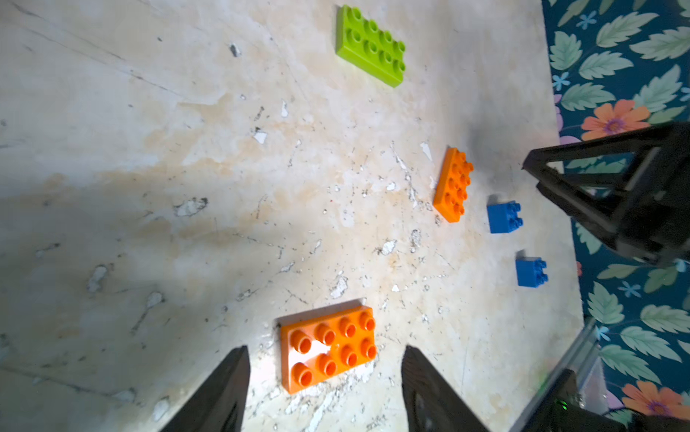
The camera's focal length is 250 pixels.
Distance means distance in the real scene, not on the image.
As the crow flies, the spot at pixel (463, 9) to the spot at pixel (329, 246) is 34 cm.
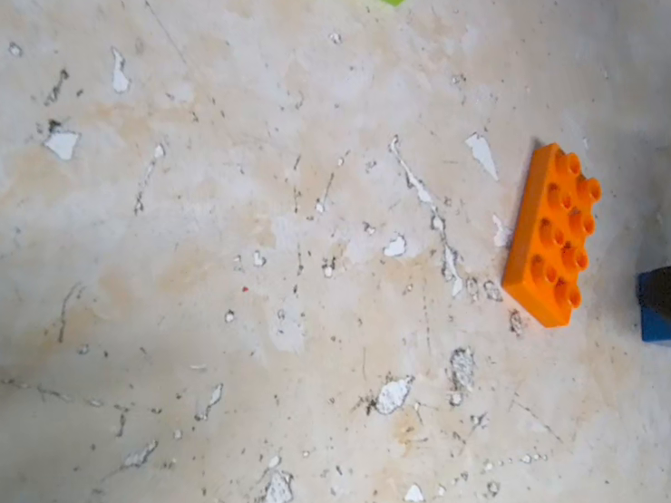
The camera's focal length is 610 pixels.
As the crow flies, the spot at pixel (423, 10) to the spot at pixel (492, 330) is 11 cm.
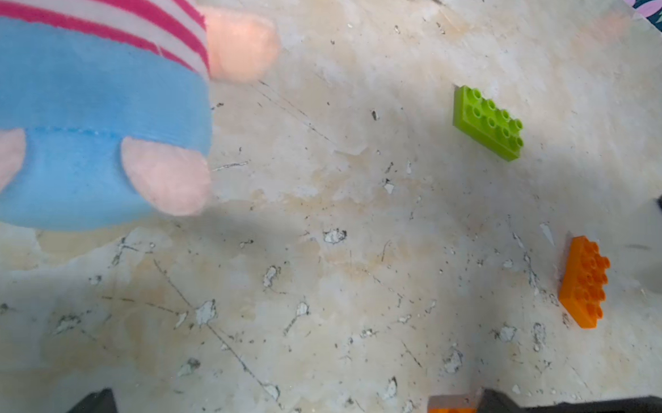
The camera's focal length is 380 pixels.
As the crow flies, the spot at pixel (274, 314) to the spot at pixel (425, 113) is 18 cm.
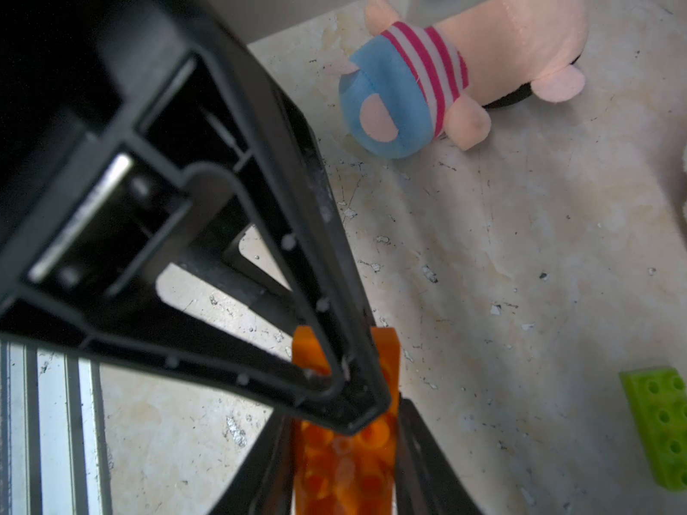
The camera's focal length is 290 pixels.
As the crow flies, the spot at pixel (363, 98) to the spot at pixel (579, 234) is 19 cm.
